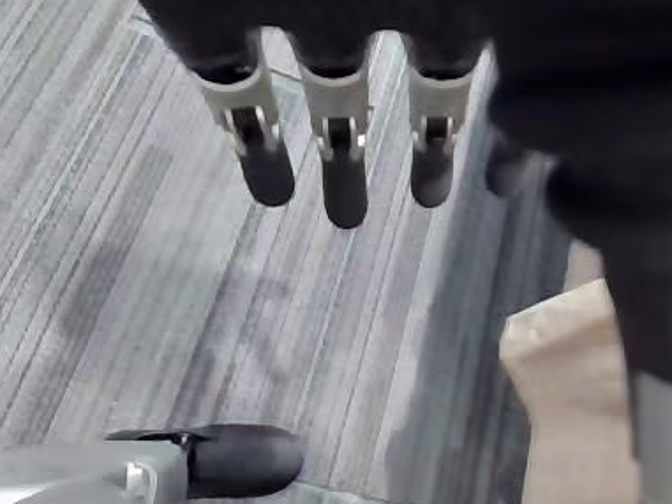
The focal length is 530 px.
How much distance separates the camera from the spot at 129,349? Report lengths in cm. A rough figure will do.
58 cm.

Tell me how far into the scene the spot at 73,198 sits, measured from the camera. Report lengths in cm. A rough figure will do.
63 cm.

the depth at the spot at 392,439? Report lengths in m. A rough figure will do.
0.57 m.

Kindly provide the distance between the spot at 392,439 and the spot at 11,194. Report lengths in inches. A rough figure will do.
19 in.

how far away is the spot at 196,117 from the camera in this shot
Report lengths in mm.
685 mm.

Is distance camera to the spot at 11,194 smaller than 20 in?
No.

